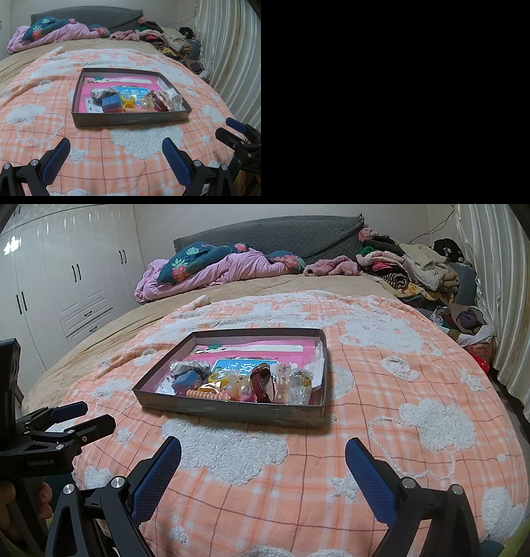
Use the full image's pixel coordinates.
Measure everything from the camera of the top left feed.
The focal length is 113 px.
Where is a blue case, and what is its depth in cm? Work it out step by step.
Location: (110, 101)
Endpoints: (101, 106), (120, 99)
Size in the image = sqrt((120 - 101)^2 + (106 - 99)^2) = 20 px
Physical size ≈ 4.6 cm
Depth = focal length * physical size / size in the image = 113 * 4.6 / 20 = 26.0 cm
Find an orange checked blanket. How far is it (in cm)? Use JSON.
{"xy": [97, 165], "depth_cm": 17.8}
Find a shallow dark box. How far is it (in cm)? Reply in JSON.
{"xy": [130, 118], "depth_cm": 23.4}
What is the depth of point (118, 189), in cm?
15.2
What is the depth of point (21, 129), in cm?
19.6
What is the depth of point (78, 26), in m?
1.136
